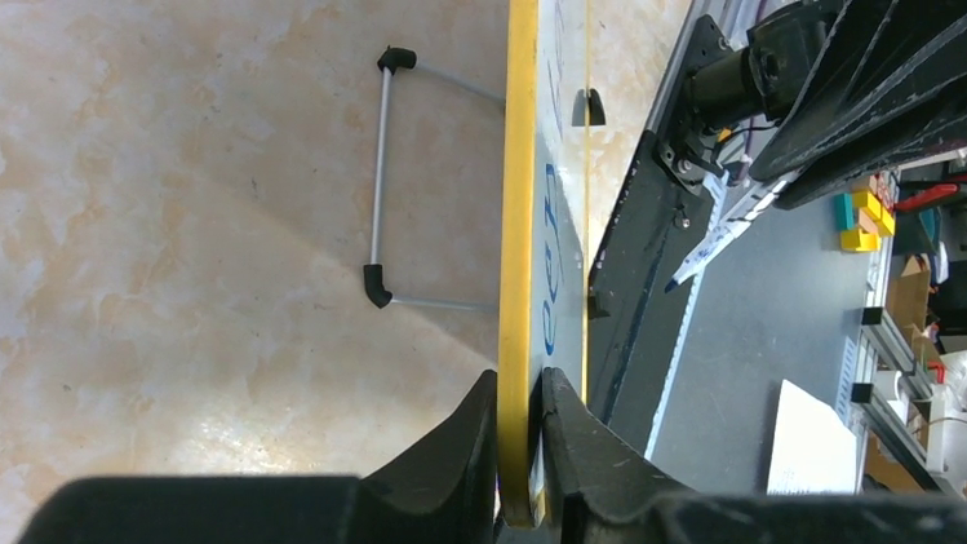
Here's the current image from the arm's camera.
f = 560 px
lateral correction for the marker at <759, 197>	96 millimetres right
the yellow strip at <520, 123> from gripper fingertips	67 millimetres
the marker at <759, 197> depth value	224 millimetres
